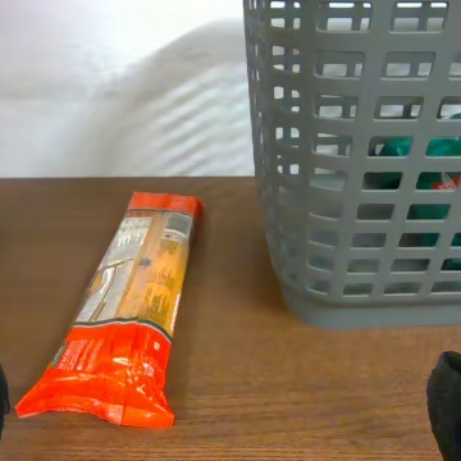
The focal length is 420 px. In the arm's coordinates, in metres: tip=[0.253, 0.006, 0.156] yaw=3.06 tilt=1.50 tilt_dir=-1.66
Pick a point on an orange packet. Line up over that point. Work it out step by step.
Orange packet: at (105, 373)
Where the gripper would land: below the picture
Gap right in the picture ≈ -0.077 m
Gap up in the picture ≈ 0.119 m
Picture right, in the arm's axes = (cos(yaw), sin(yaw)) = (cos(3.06), sin(3.06)) = (-0.997, 0.082)
Picture up, in the arm's axes = (-sin(yaw), cos(yaw)) = (-0.082, -0.997)
Move = gap right * picture right + gap up * picture up = -0.077 * (-0.997, 0.082) + 0.119 * (-0.082, -0.997) = (0.067, -0.125) m
Target = tip + move = (0.253, 0.006) + (0.067, -0.125) = (0.320, -0.119) m
Distance to move = sqrt(0.067^2 + (-0.125)^2) = 0.142 m
Lined up already (within 0.02 m)? 0.142 >= 0.02, so no
